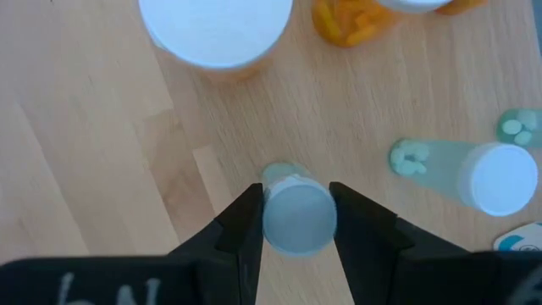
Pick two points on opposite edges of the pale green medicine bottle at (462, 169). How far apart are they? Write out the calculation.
Real span ≈ 2.5 cm
Opposite edges: (461, 204), (464, 142)
Apparent span = sqrt((464 - 461)^2 + (204 - 142)^2) = 62 px
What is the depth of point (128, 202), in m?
0.29
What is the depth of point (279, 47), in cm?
14.5
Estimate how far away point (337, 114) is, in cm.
15.3
